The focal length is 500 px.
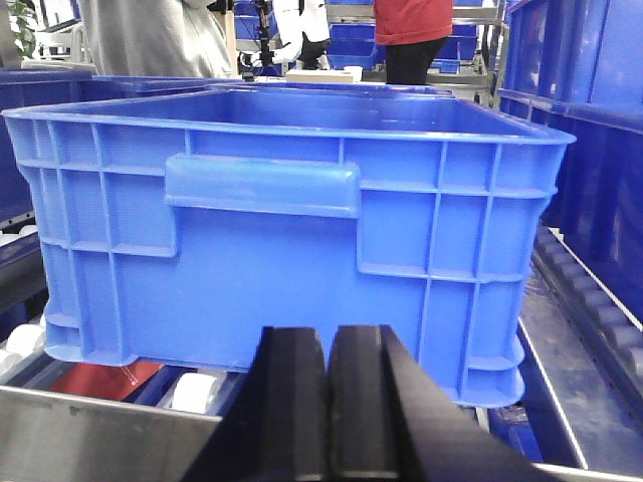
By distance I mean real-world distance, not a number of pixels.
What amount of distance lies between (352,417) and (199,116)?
48.8 centimetres

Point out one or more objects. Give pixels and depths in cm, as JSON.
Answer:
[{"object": "blue bin", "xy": [281, 241], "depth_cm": 27.8}]

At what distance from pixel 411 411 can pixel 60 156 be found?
0.257 meters

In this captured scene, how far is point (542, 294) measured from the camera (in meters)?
0.400

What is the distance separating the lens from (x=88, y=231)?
0.961 ft

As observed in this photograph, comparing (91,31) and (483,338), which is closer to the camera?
(483,338)

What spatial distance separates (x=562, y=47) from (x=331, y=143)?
0.522 metres

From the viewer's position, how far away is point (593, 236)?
0.521 m

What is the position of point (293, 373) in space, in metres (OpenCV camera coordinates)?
(-0.005, 0.027, 0.091)

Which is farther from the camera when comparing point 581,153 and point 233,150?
point 581,153

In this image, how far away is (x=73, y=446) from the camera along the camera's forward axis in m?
0.267

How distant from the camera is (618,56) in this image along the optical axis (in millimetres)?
586

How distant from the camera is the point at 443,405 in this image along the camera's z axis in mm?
82

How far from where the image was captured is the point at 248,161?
0.251 meters

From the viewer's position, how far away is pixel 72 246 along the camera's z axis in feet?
0.955

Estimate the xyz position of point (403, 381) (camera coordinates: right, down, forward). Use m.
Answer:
(0.015, 0.028, 0.089)

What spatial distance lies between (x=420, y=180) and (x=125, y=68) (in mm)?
1204

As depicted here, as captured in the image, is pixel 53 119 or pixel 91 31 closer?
pixel 53 119
